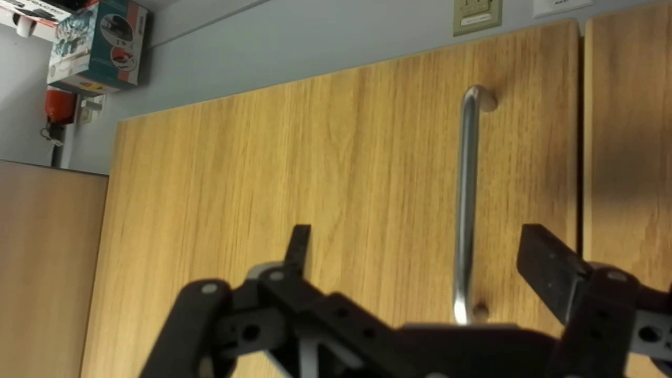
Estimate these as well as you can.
How far is the grey panel located at [47, 252] from where the picture was taken? Roughly is fine. Write numbers in words.
Thirty-eight centimetres
Tell me how far into the scene the silver bar handle located at [467, 199] sits, measured from the camera. Roughly is fine. Write numbers in words.
Sixteen centimetres
Depth-wise, which is further back, the closed wooden door located at [367, 147] or the spot at [1, 186]?
The spot at [1, 186]
Along the viewing direction, how far away is the spot at [613, 222]? Roughly is fine. Write numbers in words.
Fifteen centimetres
Which is further into the scene, the spot at [618, 79] or the spot at [627, 342]?
The spot at [618, 79]
